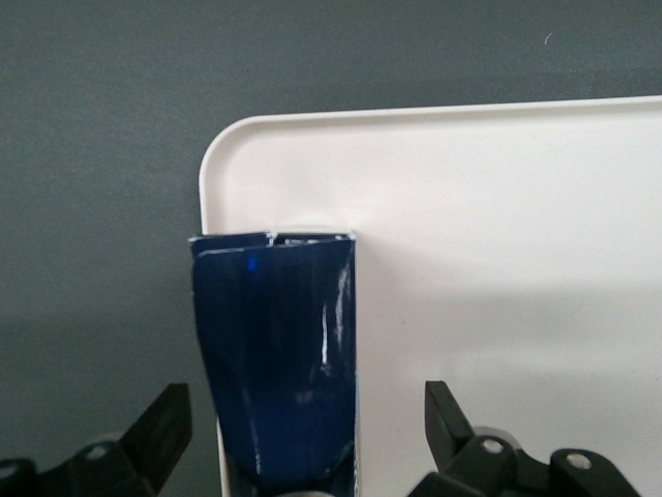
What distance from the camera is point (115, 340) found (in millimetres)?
198

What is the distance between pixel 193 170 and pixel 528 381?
18.7cm

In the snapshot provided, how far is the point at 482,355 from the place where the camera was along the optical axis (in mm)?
189

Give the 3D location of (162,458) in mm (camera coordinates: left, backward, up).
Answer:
(54, -125, -64)

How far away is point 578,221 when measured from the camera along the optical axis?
18.0 cm

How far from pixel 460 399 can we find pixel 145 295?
16.1 centimetres

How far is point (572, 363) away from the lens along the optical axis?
18.9 centimetres

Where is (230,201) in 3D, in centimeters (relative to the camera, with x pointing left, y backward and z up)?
(4.7, -18.2, 2.4)

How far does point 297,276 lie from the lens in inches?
5.96

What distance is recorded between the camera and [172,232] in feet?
0.627

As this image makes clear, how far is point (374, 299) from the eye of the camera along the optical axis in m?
0.187

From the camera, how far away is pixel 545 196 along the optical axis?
7.06 inches

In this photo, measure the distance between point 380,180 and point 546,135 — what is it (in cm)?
7.6

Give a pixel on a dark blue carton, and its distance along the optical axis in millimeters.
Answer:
[274, 342], 154 millimeters

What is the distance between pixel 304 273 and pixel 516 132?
0.113 metres
